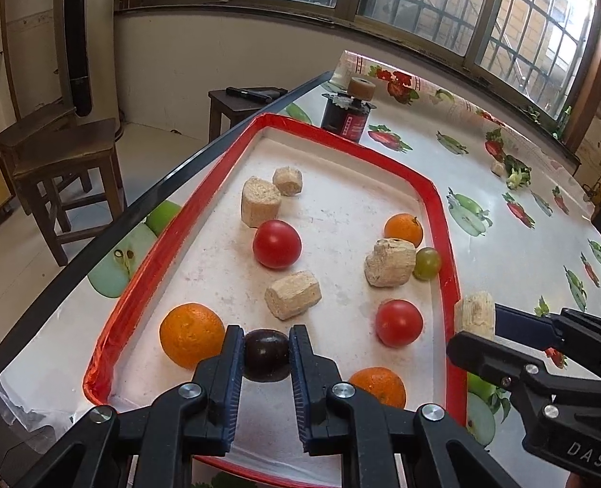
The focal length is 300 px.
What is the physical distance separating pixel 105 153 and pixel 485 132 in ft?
3.458

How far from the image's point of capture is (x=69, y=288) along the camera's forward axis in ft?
0.458

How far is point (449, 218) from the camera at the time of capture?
0.323 m

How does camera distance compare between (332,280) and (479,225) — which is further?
(479,225)

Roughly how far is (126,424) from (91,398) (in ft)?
0.188

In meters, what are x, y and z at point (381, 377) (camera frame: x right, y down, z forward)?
(0.044, 0.068, 0.138)

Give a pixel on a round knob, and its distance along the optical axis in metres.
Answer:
(361,89), 0.324 metres

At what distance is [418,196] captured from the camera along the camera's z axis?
1.013 feet

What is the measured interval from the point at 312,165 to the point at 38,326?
0.278 meters

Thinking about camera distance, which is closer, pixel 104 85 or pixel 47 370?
pixel 47 370

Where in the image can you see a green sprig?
(517, 176)

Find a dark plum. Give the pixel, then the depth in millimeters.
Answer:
(266, 356), 112 millimeters

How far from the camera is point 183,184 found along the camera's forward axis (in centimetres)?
21.9

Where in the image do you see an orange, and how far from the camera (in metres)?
[191, 334], 0.130 metres

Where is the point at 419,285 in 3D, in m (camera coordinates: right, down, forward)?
(0.101, 0.034, 0.232)

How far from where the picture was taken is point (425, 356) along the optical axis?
0.188 metres

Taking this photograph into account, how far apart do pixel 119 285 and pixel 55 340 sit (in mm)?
54

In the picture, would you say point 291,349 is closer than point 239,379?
No

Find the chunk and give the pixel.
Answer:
(474, 310)

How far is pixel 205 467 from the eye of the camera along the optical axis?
0.111 meters

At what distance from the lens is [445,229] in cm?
25.3

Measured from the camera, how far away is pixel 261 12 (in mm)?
1107

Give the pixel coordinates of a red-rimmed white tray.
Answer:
(443, 211)
